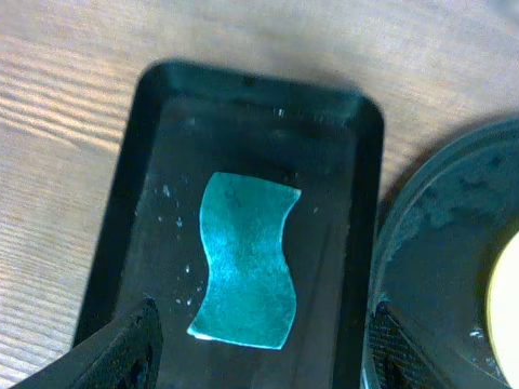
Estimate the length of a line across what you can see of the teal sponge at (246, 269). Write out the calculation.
Actual size ~ 11.4 cm
Endpoints: (239, 345), (256, 178)
Size in the image = sqrt((256 - 239)**2 + (345 - 178)**2) = 168 px
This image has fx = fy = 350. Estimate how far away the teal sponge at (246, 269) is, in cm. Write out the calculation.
Depth = focal length * actual size / size in the image = 350 * 11.4 / 168 = 23.8 cm
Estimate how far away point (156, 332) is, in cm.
9.6
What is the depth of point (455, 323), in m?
0.273
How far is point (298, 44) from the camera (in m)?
0.318
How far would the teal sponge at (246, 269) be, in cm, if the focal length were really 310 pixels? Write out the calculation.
Depth = focal length * actual size / size in the image = 310 * 11.4 / 168 = 21.0 cm
